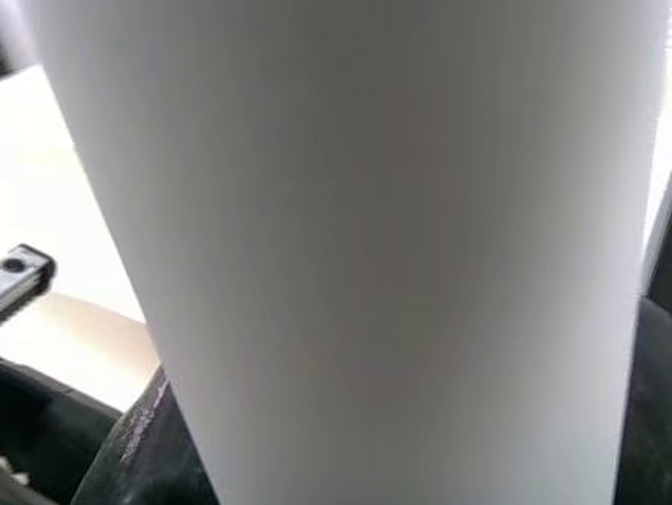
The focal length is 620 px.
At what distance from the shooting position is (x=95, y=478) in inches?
2.42

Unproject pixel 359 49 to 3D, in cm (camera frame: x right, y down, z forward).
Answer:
(0.2, -1.5, 4.6)

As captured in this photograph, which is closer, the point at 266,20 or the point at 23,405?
the point at 266,20

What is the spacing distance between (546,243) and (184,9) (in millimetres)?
36

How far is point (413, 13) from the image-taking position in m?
0.045

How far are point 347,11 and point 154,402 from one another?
0.045m

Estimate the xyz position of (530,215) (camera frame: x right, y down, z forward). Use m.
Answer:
(0.017, -0.003, 0.053)

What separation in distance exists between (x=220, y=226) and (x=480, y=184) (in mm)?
22

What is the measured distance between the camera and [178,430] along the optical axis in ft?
0.206

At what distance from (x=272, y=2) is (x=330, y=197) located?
16 mm

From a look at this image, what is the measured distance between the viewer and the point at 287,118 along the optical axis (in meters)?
0.048

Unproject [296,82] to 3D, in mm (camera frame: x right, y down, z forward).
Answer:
(-3, -13, 47)

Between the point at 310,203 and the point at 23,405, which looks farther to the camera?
the point at 23,405

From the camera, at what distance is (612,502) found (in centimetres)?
5.9

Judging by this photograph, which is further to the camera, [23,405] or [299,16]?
[23,405]

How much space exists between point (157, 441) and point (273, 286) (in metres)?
0.021

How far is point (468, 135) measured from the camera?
4.9 centimetres

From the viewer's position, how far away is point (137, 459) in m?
0.061

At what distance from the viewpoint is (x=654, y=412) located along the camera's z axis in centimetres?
6.0

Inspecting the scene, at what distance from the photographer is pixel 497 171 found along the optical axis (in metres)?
0.051
